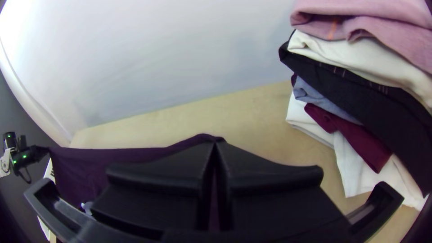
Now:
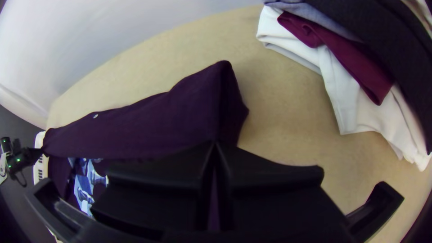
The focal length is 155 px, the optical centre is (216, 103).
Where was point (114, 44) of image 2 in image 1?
[150, 97]
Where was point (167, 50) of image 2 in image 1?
[206, 120]
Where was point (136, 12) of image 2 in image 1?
[175, 73]
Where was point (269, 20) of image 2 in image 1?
[297, 107]
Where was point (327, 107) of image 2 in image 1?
[337, 177]
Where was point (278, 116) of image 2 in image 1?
hidden
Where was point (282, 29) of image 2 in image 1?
[307, 116]
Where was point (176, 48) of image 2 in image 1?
[215, 120]
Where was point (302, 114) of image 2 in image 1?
hidden
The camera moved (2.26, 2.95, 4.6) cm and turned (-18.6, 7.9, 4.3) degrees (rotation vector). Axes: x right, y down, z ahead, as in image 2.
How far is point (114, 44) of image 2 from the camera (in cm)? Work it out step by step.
Match in image 1: (150, 97)
Lens distortion: too large to triangulate
Depth by eye: about 35.1 cm
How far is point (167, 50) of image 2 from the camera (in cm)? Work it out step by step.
Match in image 1: (206, 120)
Lens distortion: too large to triangulate
Depth by eye: about 24.3 cm
